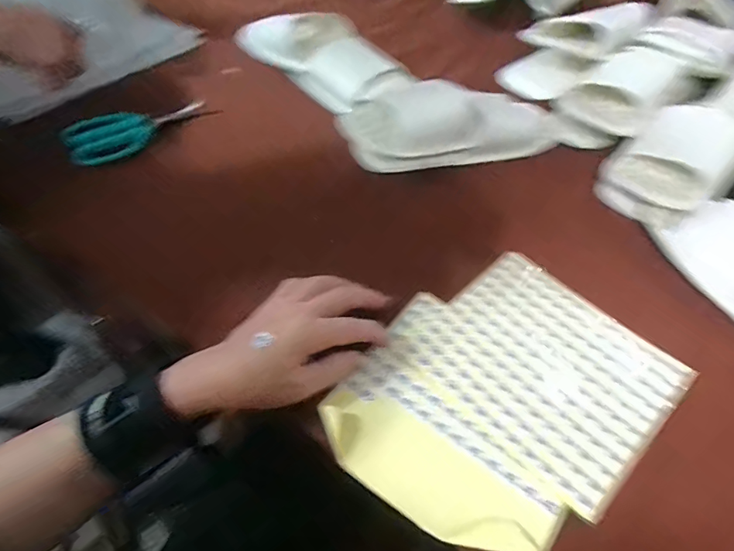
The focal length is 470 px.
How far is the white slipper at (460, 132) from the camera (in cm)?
50.8
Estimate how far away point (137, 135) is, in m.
0.530
